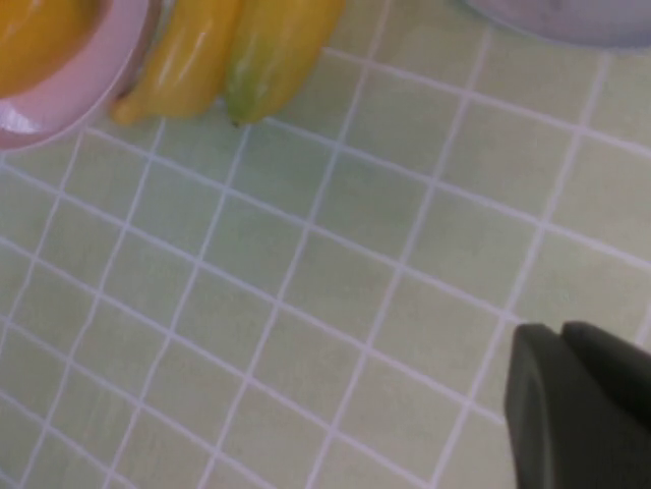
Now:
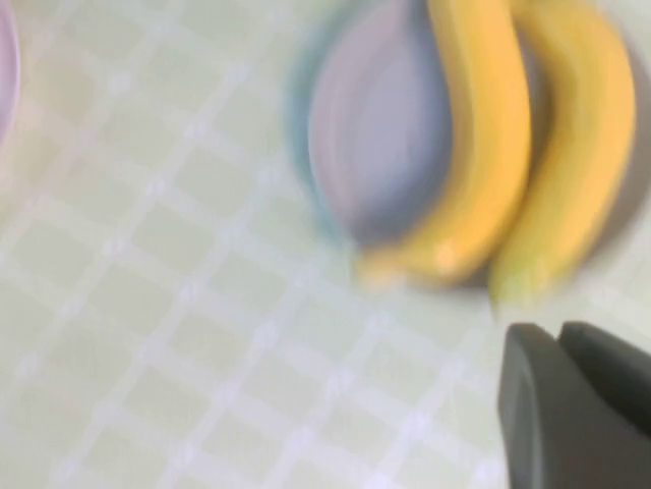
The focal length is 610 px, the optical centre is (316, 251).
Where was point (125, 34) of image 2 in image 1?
out of view
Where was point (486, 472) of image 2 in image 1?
out of view
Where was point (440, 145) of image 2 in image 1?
out of view
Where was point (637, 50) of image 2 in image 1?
out of view
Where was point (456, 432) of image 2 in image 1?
out of view
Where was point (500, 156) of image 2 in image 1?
out of view
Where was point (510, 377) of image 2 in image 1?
on the gripper
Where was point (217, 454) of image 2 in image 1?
[420, 315]
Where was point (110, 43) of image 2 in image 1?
out of view
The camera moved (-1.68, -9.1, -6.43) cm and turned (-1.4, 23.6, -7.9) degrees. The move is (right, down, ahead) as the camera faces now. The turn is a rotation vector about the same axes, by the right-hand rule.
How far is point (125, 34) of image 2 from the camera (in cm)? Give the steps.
In image 1: out of view, so can't triangulate
Estimated depth ≈ 32.9 cm
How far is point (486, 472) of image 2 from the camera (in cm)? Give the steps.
In image 1: out of view, so can't triangulate
Estimated depth ≈ 35.1 cm
